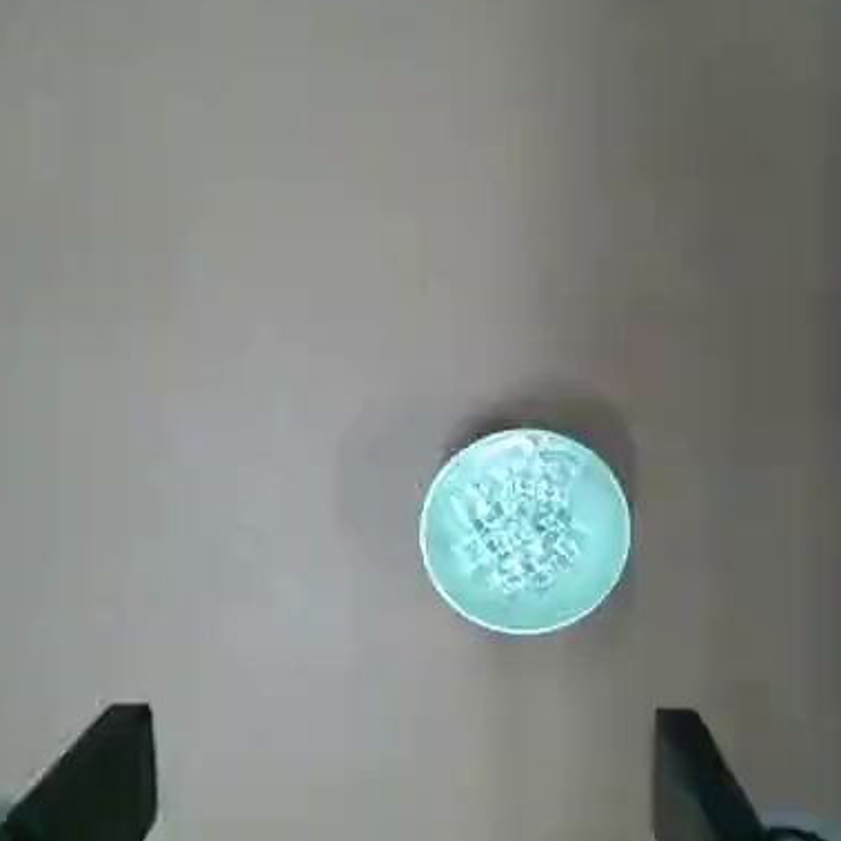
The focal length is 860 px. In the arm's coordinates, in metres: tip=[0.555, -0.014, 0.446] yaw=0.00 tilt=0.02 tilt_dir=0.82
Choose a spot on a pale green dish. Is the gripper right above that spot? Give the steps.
Pale green dish: at (527, 524)
Going straight down, the gripper lands at: (445, 443)
Error right in the image ~ 0.056 m
Error up in the image ~ -0.056 m
Image right, in the arm's axes = (cos(yaw), sin(yaw)) = (cos(0.00), sin(0.00)) = (1.000, 0.000)
Image up, in the arm's axes = (-sin(yaw), cos(yaw)) = (0.000, 1.000)
Move = error right * image right + error up * image up = 0.056 * (1.000, 0.000) + (-0.056) * (0.000, 1.000) = (0.056, -0.056) m
Goal = tip + move = (0.555, -0.014) + (0.056, -0.056) = (0.611, -0.070) m
Distance to move = sqrt(0.056**2 + (-0.056)**2) = 0.079 m
Lined up (within 0.02 m)? 0.079 >= 0.02, so no
